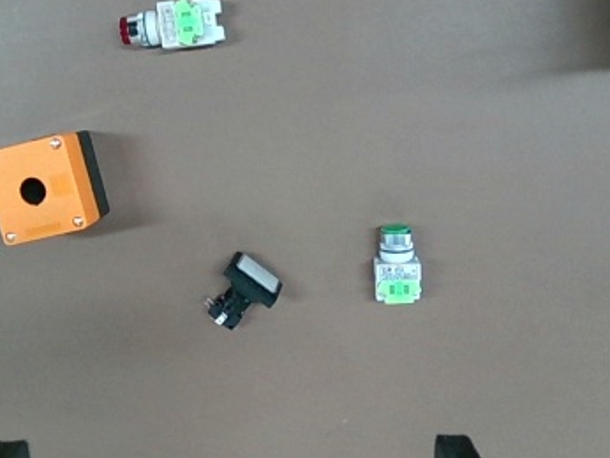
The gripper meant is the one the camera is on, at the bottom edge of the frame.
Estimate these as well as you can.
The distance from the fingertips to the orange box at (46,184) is 41 centimeters.
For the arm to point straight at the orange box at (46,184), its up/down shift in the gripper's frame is 4 centimeters up.
